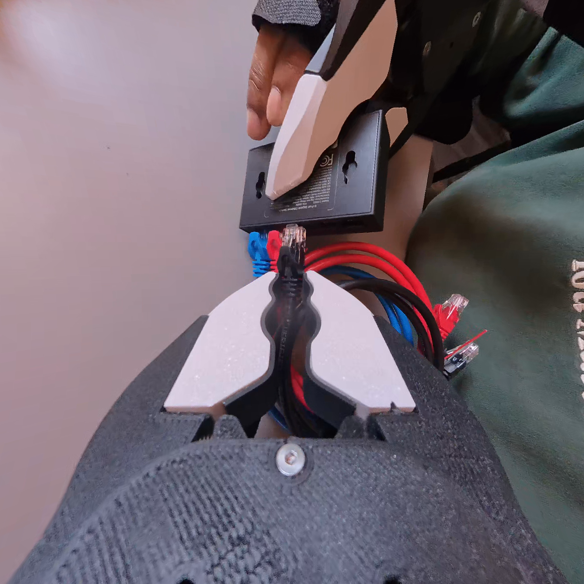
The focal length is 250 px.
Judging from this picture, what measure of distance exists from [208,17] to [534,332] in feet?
1.054

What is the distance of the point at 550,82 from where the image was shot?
23.2 cm

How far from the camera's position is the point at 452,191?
0.252 m

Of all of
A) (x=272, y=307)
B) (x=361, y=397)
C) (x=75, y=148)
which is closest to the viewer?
(x=361, y=397)

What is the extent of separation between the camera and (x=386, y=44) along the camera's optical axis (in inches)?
4.32

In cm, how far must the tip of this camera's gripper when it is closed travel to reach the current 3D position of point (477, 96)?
36.3

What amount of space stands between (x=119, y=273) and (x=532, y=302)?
289mm

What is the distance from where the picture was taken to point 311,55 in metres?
0.115

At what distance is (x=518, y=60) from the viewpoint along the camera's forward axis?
0.246 meters

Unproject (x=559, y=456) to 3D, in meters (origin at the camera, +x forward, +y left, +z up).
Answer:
(0.171, -0.186, -0.115)

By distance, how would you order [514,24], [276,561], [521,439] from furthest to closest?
[514,24] > [521,439] > [276,561]

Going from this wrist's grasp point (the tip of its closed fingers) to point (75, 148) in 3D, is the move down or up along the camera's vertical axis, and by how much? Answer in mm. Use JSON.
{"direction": "up", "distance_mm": 63}

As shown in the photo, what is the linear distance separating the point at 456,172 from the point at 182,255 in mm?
800

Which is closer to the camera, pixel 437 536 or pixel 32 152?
pixel 437 536

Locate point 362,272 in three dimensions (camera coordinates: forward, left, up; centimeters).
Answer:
(17.4, -5.0, 1.4)

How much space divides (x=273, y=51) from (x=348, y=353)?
0.478ft

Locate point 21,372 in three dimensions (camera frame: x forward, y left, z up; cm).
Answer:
(11.2, 12.3, -3.7)

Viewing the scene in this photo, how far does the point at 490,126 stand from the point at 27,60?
206.4cm

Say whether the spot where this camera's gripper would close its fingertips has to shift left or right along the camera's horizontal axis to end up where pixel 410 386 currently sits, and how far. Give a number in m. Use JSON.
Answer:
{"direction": "right", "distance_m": 0.034}

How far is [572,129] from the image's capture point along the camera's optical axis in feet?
0.684

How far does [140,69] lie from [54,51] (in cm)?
3.7

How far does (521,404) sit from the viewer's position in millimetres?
185

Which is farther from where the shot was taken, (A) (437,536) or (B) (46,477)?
(B) (46,477)

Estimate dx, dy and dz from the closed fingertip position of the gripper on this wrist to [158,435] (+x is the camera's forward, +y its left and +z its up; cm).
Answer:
(-8.7, 3.1, -4.3)

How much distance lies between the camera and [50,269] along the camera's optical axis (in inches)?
4.62

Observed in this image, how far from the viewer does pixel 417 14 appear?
10.8 centimetres
